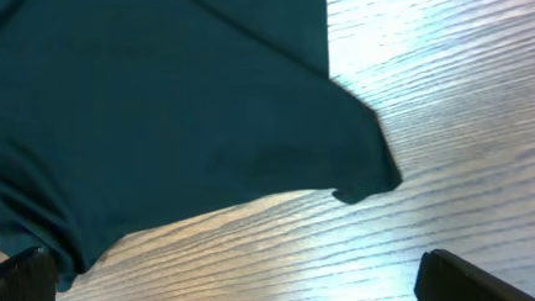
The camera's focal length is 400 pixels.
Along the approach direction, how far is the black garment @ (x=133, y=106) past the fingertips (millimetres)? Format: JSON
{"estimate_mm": 312}
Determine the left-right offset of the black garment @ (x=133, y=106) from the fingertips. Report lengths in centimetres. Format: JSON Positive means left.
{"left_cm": 10.8}
